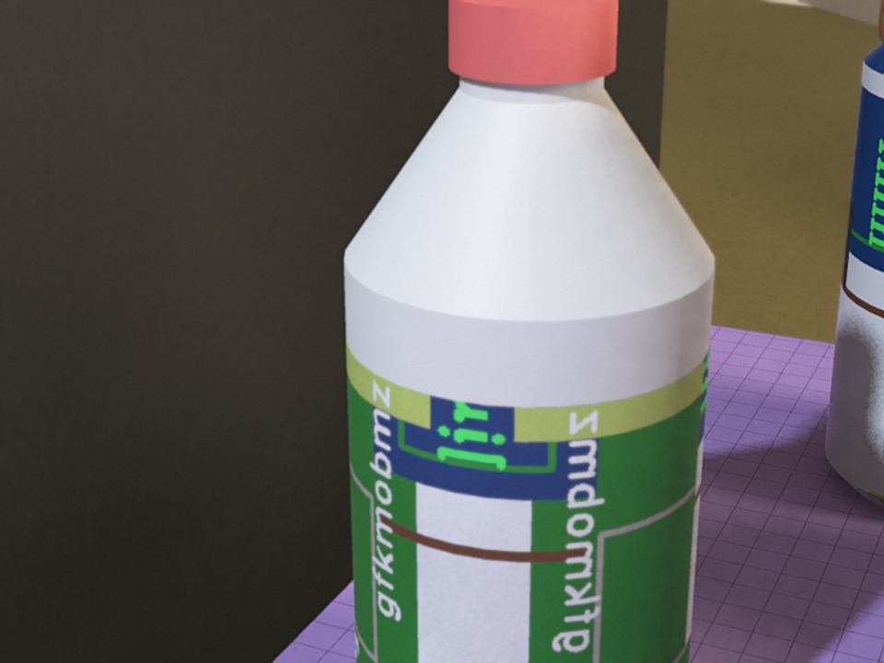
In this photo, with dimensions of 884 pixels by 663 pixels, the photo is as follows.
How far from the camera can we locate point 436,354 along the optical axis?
0.26 metres

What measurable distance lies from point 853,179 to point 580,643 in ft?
0.61

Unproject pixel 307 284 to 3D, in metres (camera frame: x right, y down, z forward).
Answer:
(-0.066, -0.023, 0.737)

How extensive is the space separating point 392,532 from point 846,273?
0.623ft

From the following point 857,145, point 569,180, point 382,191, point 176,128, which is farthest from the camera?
point 382,191

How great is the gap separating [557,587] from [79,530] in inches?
16.98

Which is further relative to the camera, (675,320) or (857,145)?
(857,145)

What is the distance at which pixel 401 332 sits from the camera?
0.26 meters

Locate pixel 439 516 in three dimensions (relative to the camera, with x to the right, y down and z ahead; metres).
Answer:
(0.000, 0.033, 0.271)

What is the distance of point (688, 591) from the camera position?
0.29 meters

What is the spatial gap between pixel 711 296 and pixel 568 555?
5.4cm

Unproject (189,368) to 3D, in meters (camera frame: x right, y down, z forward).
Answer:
(-0.116, 0.017, 0.689)

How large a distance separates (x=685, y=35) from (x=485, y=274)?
4549 mm

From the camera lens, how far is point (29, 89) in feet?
1.93

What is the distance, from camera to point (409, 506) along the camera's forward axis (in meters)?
0.28

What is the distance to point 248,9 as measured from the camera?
665 millimetres

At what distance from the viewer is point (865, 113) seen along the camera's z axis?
39.7cm

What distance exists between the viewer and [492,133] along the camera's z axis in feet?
0.86

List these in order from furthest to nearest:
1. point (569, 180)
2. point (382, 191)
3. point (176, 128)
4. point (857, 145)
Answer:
point (382, 191)
point (176, 128)
point (857, 145)
point (569, 180)

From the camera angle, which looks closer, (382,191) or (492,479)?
(492,479)

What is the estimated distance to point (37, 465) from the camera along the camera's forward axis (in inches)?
24.98

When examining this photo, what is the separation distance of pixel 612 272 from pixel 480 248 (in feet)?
0.07
